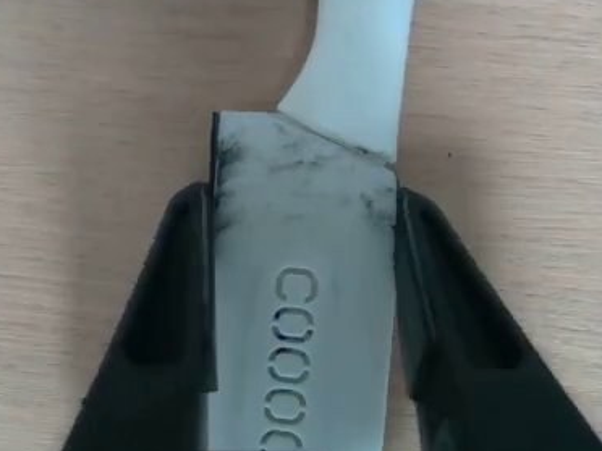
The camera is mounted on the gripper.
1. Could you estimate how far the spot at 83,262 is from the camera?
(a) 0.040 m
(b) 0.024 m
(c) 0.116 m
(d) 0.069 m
(c) 0.116 m
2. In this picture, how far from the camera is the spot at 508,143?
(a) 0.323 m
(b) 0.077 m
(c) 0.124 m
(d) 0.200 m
(c) 0.124 m
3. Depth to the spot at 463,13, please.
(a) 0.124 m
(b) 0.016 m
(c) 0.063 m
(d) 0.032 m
(a) 0.124 m
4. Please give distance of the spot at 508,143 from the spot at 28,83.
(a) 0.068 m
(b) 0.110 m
(b) 0.110 m
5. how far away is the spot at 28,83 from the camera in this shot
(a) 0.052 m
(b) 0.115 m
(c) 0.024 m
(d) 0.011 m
(b) 0.115 m
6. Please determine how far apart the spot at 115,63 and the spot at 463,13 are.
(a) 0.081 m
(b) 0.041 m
(a) 0.081 m
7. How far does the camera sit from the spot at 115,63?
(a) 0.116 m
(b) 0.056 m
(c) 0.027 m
(a) 0.116 m
